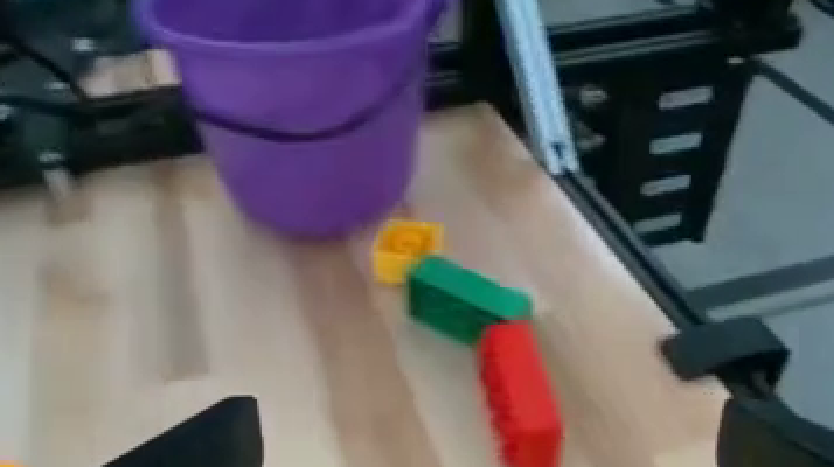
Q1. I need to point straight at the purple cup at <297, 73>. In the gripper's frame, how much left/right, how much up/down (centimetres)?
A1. 7.2 cm to the left, 3.7 cm up

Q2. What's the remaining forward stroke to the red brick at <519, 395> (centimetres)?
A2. 18.8 cm

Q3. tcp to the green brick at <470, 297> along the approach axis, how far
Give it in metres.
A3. 0.247 m

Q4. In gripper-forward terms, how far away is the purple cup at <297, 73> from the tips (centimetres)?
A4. 26.5 cm

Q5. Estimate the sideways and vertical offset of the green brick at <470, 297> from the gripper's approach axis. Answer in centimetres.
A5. 0.8 cm to the right, 6.6 cm down

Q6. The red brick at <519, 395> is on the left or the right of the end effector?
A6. Right

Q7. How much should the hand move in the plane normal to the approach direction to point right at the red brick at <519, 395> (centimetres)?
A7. 2.7 cm to the right, 8.9 cm down

